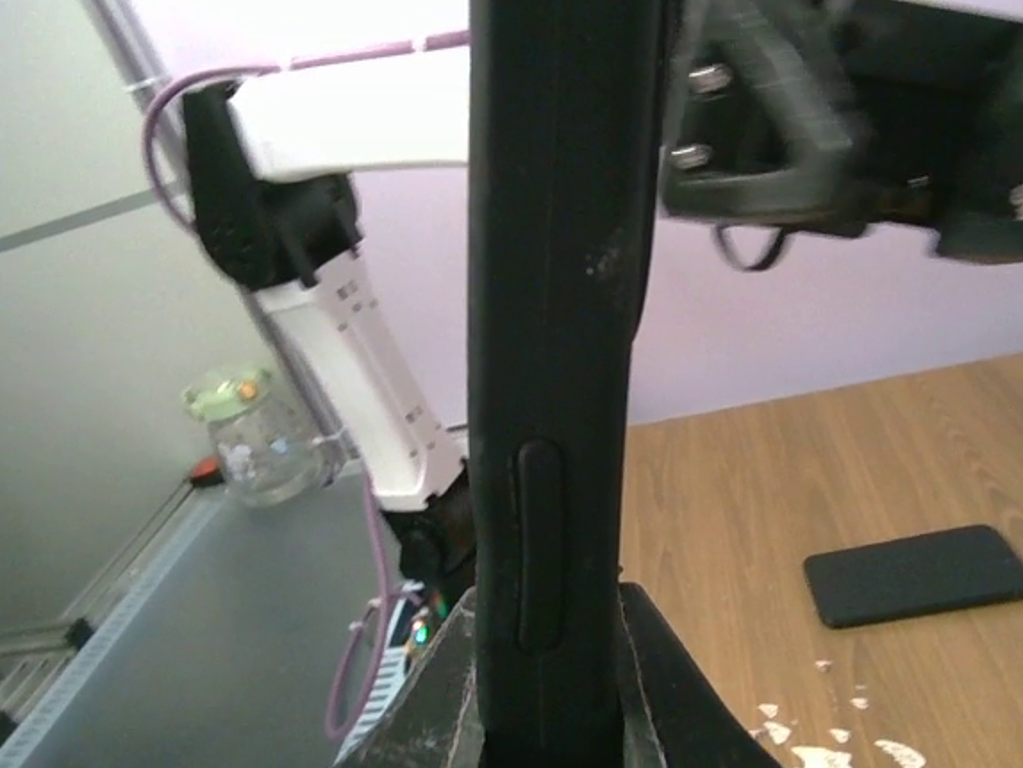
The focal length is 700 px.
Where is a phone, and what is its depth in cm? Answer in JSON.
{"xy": [950, 568], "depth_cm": 51.3}
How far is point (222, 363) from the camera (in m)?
0.934
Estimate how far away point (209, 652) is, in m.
0.686
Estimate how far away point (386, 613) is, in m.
0.641
